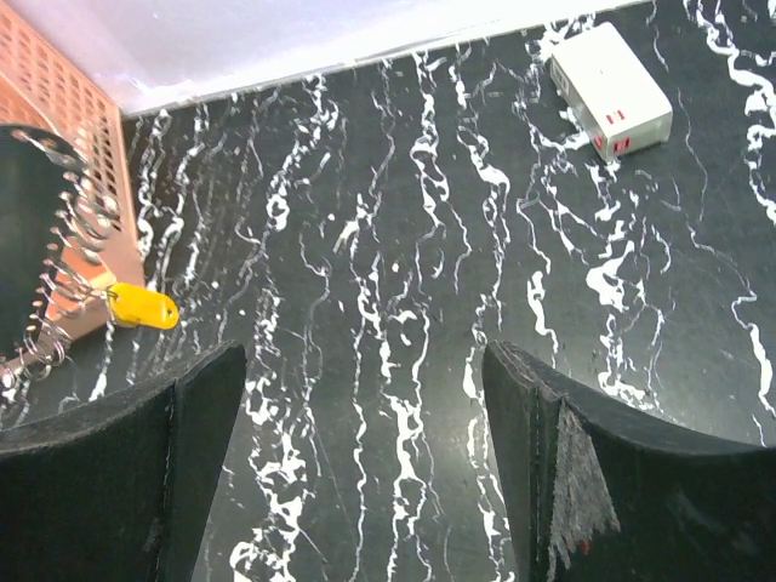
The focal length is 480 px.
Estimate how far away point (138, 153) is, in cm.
59.3
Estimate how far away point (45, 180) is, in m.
0.177
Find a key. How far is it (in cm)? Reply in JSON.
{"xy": [143, 307], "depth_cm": 47.2}
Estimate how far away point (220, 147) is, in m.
0.553
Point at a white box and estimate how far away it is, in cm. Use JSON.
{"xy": [610, 103], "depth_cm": 38.5}
